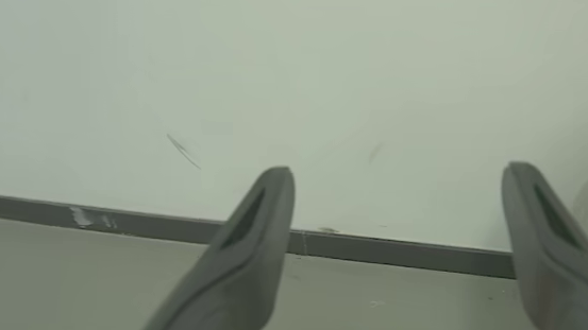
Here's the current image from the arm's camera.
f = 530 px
Prompt: How far back from the lens is the point at column 541, row 223?
Response: ~79 millimeters

Prompt: What depth does the camera see the point at column 492, row 98 at?
Response: ~498 millimeters

Prompt: the point at column 453, row 224 or the point at column 575, row 296 nearer to camera
Response: the point at column 575, row 296

Prompt: in the picture how much farther away the point at column 420, row 253 is than the point at column 309, row 73
Response: ~104 millimeters

Prompt: At what distance from the camera does the point at column 462, row 190 appear?
Response: ~580 millimeters

Prompt: Judging from the image, how far is the point at column 462, row 190 from the point at column 453, row 224?
Response: ~55 millimeters

Prompt: Measure how far the point at column 575, row 296 and the point at column 541, row 223 are from each other.
Response: ~15 millimeters

